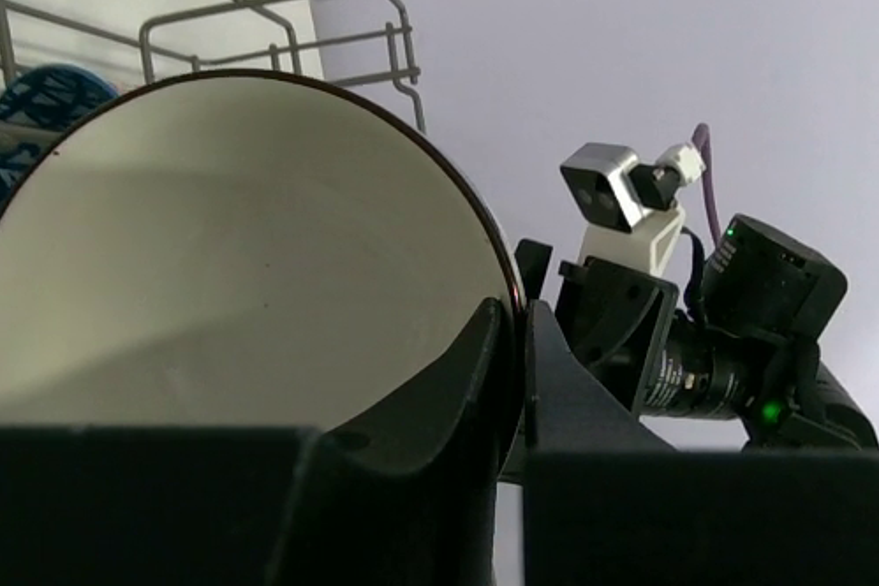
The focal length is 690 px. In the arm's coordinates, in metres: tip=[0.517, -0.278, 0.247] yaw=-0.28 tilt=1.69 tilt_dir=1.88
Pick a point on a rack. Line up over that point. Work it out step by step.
Rack: pixel (402, 71)
Going straight down, the gripper lands at: (54, 397)
Gap right in the picture ~ -0.053 m (measured in the arm's xy plane; from this camera angle, the point appears right of the landing spot)
Gap up in the picture ~ 0.273 m
Picture right, in the arm's axes = (cos(yaw), sin(yaw)) = (cos(-0.28), sin(-0.28)) = (0.961, -0.276)
Picture up, in the arm's axes = (-sin(yaw), cos(yaw)) = (0.276, 0.961)
Move = gap right * picture right + gap up * picture up = -0.053 * (0.961, -0.276) + 0.273 * (0.276, 0.961) = (0.024, 0.277) m
New position = tip + move = (0.517, -0.278) + (0.024, 0.277) = (0.541, -0.001) m
Length of the move = sqrt(0.024**2 + 0.277**2) = 0.278 m
Lined up before moving (within 0.02 m)? 0.278 >= 0.02, so no
